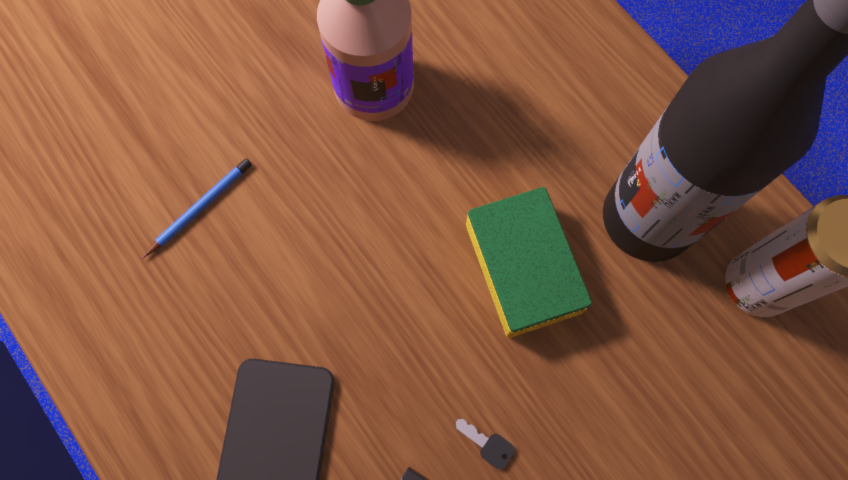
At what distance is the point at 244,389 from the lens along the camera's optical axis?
0.54 m

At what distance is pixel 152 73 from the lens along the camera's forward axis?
2.029 feet

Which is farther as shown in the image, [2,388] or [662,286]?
[2,388]

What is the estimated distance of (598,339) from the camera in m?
0.55

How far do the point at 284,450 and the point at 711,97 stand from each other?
1.200 ft

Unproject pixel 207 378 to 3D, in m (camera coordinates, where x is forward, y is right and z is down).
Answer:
(0.545, -0.162, 0.104)

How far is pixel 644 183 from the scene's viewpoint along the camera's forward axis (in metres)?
0.48

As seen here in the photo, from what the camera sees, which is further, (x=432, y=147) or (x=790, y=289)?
(x=432, y=147)

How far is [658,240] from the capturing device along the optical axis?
1.712ft

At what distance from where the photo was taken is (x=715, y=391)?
1.780 ft

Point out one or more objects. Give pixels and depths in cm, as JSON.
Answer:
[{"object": "pen", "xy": [199, 206], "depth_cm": 57.6}, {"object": "key", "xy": [488, 445], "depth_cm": 52.8}]

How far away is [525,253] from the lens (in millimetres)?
539

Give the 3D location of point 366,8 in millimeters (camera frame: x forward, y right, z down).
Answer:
(487, -39, -155)

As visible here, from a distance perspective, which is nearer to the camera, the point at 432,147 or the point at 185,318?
the point at 185,318

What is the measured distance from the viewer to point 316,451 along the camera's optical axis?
0.52 metres

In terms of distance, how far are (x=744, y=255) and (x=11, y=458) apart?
994mm

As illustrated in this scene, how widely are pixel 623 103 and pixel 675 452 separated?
28.2cm

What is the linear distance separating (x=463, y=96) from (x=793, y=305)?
0.30 meters
